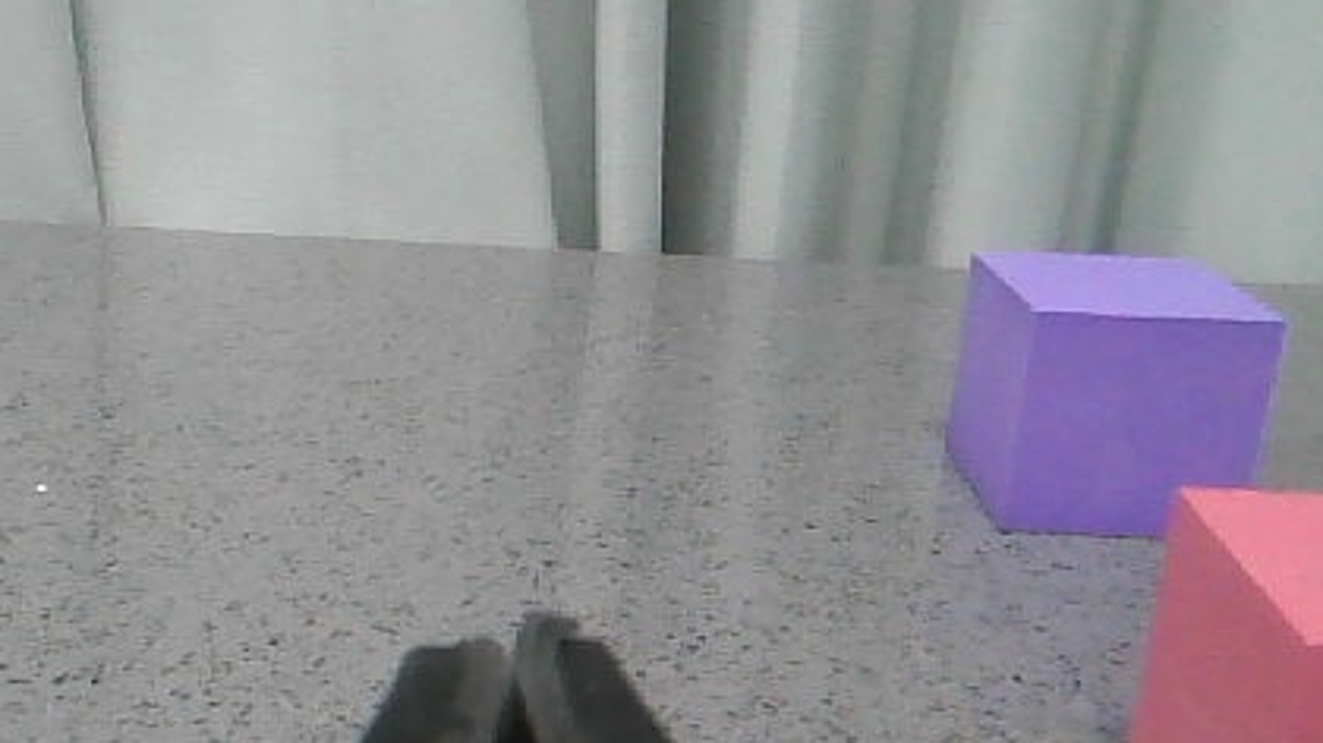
Edge to edge, the purple cube spans 8 centimeters.
The depth of the purple cube is 38 centimeters.
